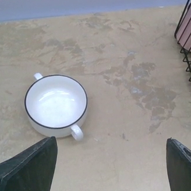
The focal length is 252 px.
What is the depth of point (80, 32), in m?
0.591
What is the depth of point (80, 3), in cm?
60.8
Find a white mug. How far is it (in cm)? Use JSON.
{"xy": [56, 103], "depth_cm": 47.2}
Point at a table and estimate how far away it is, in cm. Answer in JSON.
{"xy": [136, 77], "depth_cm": 55.7}
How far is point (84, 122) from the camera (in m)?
0.484
